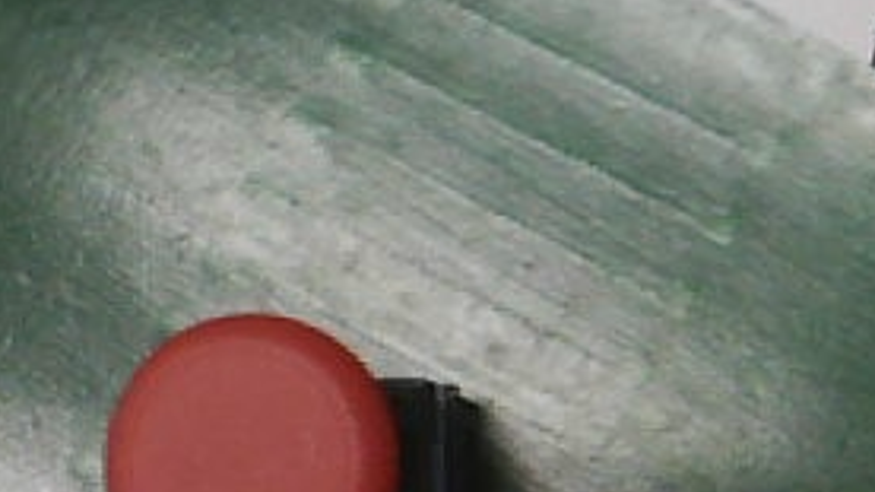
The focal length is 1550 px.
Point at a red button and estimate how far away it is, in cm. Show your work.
Position in the image: (255, 430)
Edge pixels: (106, 463), (397, 463)
Apparent size = 397 − 106 = 291 px
Physical size ≈ 3.4 cm
Distance = focal length × physical size / apparent size = 1550 × 3.4 / 291 = 18.1 cm
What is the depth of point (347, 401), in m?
0.180
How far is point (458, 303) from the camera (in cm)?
25.2
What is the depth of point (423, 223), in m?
0.253
